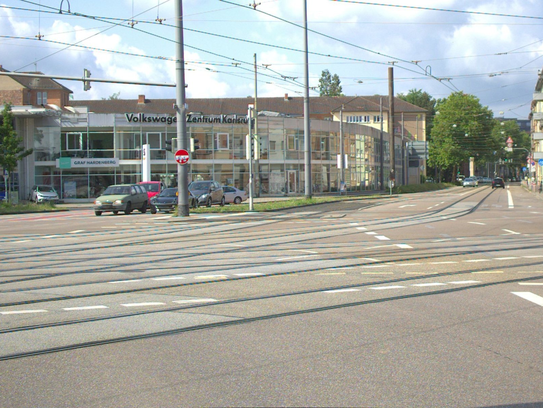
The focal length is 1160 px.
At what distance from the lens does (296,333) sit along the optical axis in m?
11.7

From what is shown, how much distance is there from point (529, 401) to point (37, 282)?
11.0 meters

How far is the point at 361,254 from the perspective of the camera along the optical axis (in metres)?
24.0

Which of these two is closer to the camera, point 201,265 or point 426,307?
point 426,307

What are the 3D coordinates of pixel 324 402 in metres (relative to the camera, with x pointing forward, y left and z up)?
(8.34, -0.38, -1.41)

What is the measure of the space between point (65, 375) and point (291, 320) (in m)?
4.04

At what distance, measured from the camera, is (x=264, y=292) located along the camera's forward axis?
1590cm

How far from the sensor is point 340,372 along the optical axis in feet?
31.4

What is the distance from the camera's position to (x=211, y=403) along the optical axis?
8.25 meters

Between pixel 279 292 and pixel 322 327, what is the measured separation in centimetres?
367

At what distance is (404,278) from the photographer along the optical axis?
1798 centimetres

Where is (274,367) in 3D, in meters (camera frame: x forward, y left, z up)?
(9.71, -0.03, -1.35)

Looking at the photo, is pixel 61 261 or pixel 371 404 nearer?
pixel 371 404

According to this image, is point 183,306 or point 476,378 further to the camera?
point 183,306

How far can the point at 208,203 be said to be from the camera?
5649 centimetres

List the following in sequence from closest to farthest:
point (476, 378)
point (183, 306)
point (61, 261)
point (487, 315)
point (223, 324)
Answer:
point (476, 378)
point (223, 324)
point (487, 315)
point (183, 306)
point (61, 261)

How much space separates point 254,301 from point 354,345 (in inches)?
156

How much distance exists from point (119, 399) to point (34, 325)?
14.8ft

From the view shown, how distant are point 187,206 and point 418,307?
40.3m

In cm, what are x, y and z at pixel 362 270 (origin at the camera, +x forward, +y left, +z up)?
(1945, -153, -110)

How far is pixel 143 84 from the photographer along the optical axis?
158 ft

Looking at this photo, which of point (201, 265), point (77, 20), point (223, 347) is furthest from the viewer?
point (77, 20)

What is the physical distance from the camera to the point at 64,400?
27.0 feet
